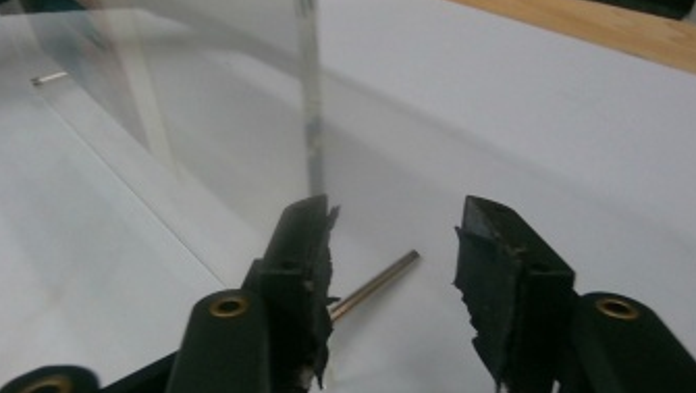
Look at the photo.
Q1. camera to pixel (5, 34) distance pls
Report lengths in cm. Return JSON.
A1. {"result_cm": 44.6}

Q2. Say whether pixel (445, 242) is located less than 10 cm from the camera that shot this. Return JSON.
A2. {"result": false}

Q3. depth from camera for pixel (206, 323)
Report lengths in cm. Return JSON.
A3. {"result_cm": 6.6}

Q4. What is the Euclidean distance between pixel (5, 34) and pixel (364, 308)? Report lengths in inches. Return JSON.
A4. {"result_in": 18.6}

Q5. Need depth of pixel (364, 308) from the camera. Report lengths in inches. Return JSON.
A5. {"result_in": 7.6}

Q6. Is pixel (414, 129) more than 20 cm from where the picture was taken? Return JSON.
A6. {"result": true}

